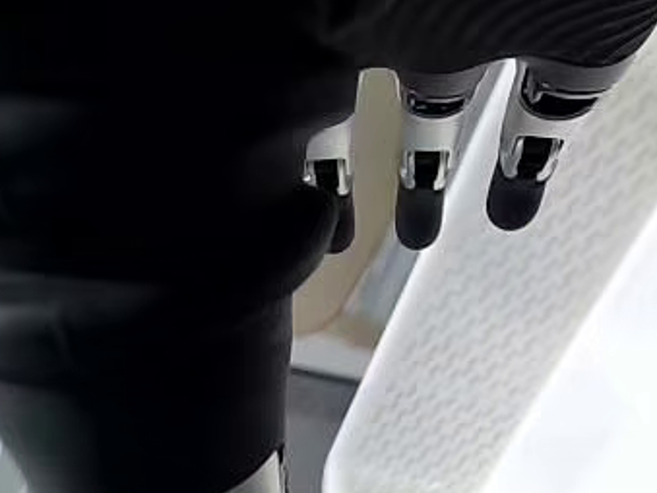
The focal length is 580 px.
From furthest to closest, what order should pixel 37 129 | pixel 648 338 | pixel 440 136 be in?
pixel 648 338 → pixel 440 136 → pixel 37 129

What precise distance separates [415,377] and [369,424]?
1.93 inches

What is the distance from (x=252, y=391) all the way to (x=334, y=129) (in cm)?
10.8

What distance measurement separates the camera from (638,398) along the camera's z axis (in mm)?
333

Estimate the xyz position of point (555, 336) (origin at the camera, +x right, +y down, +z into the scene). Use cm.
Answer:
(15.6, 6.1, 39.3)

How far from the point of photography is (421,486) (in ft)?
1.391

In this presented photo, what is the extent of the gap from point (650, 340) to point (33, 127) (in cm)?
36.9

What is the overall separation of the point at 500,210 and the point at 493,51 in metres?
0.090

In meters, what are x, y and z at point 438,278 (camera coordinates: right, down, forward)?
(0.072, 0.021, 0.378)

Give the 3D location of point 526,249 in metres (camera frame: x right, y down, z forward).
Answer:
(0.126, 0.002, 0.374)

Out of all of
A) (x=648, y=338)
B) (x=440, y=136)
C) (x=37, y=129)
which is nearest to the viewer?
(x=37, y=129)

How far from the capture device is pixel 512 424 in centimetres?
41.2

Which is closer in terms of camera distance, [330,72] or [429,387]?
[330,72]

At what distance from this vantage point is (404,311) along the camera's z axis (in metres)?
0.385

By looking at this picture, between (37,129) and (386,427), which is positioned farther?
(386,427)

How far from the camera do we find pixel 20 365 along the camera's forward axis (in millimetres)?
52

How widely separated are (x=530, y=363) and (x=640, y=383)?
3.03 inches

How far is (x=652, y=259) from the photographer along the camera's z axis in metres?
0.357

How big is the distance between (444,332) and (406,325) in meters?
0.028

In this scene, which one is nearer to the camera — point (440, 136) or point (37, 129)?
point (37, 129)

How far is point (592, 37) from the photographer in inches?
3.81

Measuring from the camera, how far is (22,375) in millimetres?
53

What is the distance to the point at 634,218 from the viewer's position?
1.211ft
